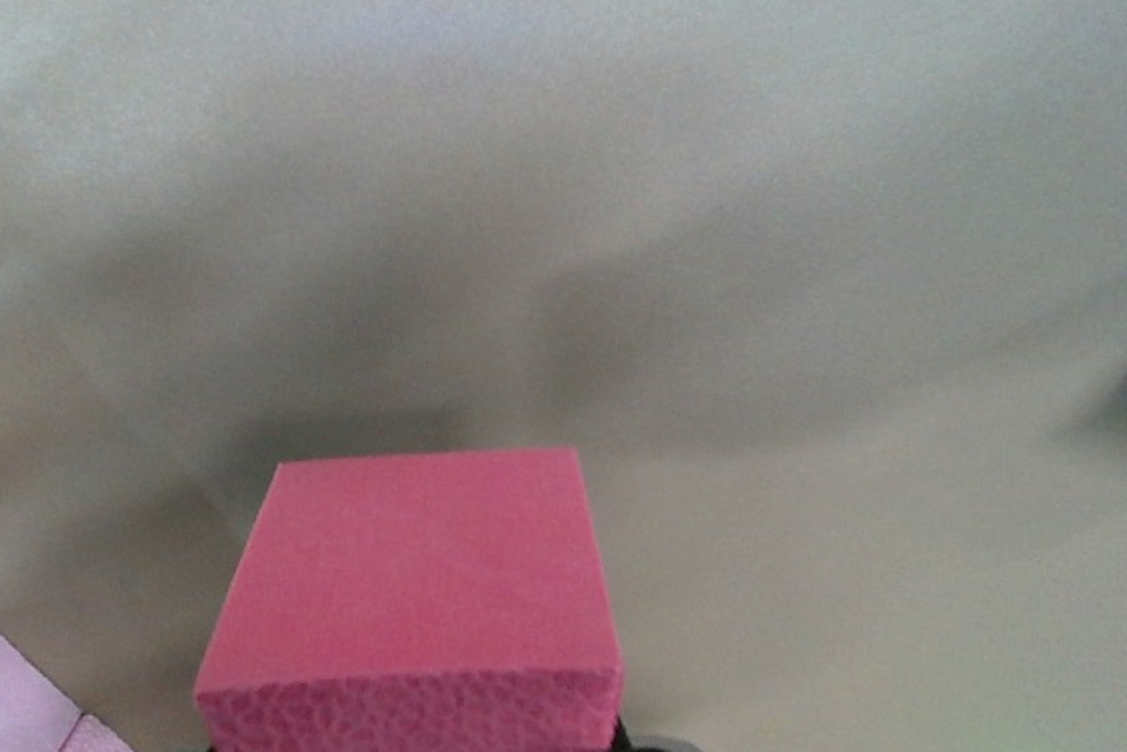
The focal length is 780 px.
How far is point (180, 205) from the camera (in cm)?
21.6
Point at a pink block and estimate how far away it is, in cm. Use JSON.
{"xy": [415, 647], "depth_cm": 11.0}
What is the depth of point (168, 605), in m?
0.29
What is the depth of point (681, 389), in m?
0.23
